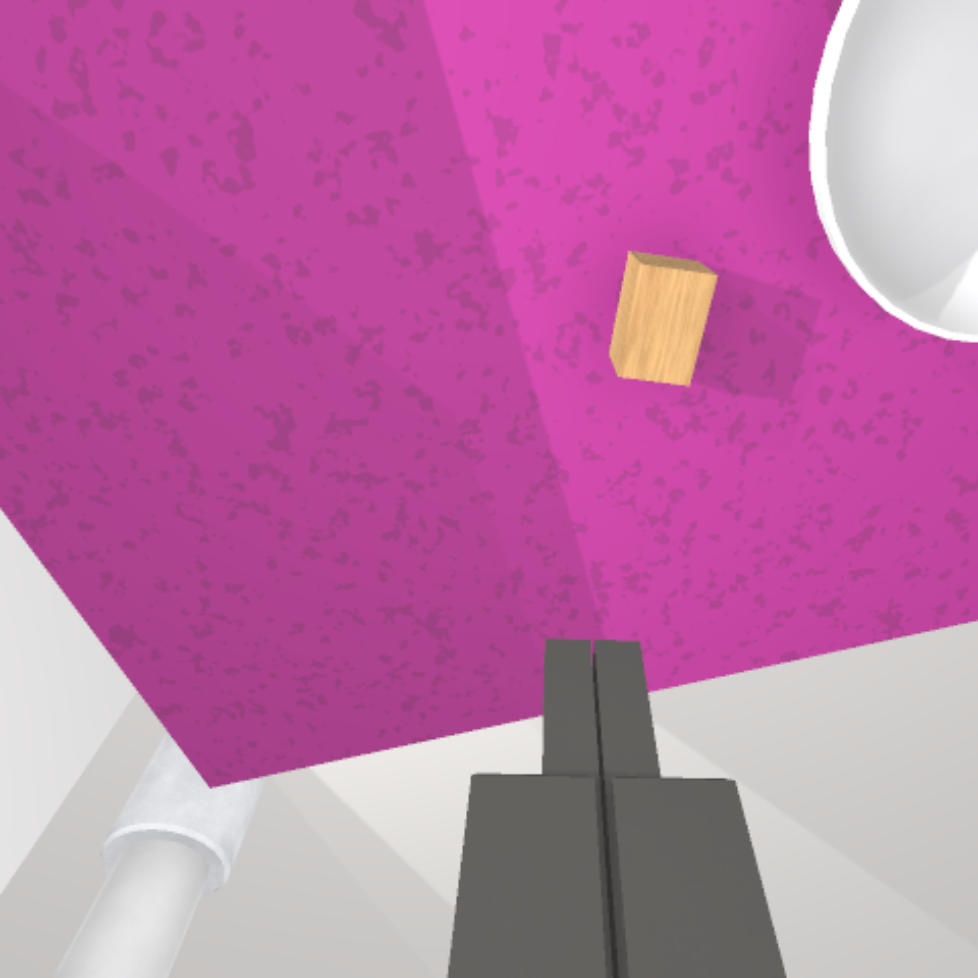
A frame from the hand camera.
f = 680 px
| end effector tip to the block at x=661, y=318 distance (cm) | 20.1 |
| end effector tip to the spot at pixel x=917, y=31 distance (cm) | 30.1 |
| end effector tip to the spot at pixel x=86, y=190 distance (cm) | 31.4 |
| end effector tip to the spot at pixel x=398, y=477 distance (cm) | 25.4 |
